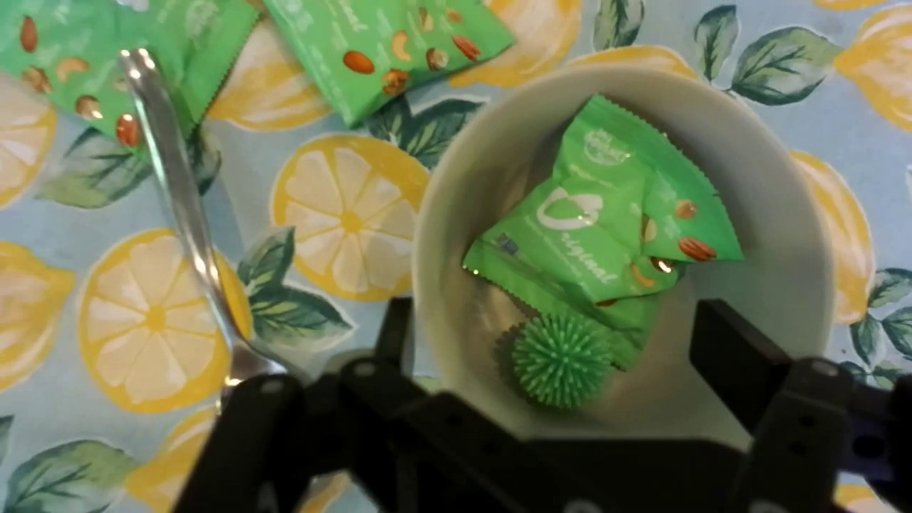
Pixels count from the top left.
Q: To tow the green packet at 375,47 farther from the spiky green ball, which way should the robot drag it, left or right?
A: left
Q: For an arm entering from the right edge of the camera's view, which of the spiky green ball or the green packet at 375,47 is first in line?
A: the spiky green ball
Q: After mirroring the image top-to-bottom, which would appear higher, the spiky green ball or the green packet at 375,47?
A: the spiky green ball
